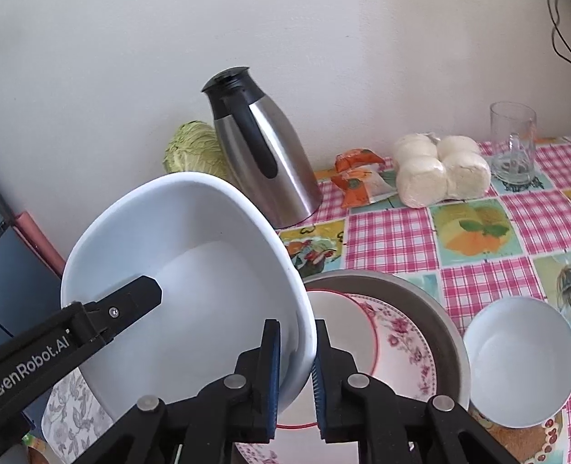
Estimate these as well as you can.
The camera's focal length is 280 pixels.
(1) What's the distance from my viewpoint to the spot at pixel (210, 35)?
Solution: about 45.3 cm
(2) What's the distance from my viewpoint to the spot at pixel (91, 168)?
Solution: about 74.4 cm
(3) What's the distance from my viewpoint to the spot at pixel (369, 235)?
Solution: about 38.1 cm
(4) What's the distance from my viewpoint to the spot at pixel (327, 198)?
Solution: about 50.4 cm
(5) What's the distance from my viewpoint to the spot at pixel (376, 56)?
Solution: about 43.0 cm
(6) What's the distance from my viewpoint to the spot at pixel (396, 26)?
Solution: about 38.0 cm
